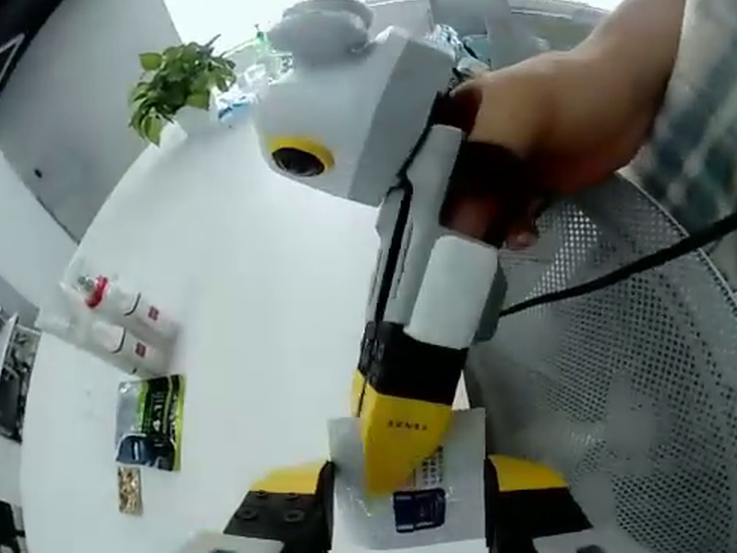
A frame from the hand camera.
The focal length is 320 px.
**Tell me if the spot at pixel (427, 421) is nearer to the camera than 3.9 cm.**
No

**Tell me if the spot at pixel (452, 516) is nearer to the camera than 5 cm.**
No

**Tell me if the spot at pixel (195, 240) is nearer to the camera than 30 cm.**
No

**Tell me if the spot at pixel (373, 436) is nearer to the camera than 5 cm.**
No

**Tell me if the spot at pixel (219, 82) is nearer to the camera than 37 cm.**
No

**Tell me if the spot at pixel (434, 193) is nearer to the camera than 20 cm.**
Yes

